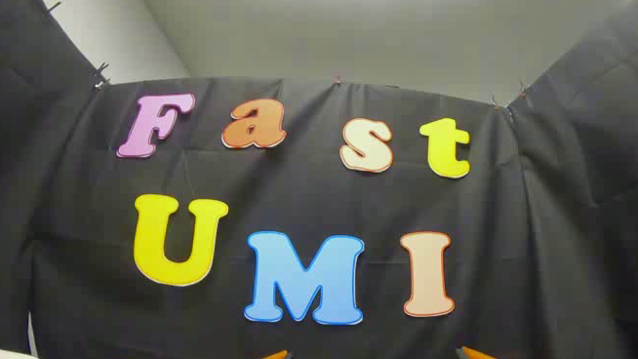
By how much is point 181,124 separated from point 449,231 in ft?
3.60

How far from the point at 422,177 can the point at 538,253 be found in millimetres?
510

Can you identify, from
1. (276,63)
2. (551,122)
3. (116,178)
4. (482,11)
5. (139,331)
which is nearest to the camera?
(139,331)

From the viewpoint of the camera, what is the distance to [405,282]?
898mm

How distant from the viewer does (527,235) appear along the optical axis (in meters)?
0.86

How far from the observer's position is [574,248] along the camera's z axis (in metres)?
0.66

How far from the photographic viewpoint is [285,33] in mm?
2560

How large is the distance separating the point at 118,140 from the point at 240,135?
546 millimetres

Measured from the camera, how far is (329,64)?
2.91 meters

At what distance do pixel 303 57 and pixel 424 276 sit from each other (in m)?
2.63

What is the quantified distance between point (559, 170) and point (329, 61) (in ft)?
8.22

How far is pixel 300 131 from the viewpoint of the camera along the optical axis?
3.824 ft

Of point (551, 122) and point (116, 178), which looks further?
point (116, 178)

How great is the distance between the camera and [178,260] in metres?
0.91

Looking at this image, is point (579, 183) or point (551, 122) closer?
point (579, 183)

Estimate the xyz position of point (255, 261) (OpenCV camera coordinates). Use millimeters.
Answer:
(-204, 282, 930)

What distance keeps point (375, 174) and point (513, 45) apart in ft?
7.31

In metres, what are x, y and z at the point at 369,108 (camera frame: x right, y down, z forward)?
(0.195, -0.331, 1.243)

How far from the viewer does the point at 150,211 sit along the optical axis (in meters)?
0.96

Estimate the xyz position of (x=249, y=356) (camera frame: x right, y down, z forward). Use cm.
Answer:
(-23.6, 58.9, 79.1)

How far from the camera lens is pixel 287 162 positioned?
109.9 cm

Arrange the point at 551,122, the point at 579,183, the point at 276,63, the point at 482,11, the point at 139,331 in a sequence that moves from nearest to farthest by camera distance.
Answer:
the point at 579,183
the point at 139,331
the point at 551,122
the point at 482,11
the point at 276,63

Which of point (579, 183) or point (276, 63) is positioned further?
point (276, 63)
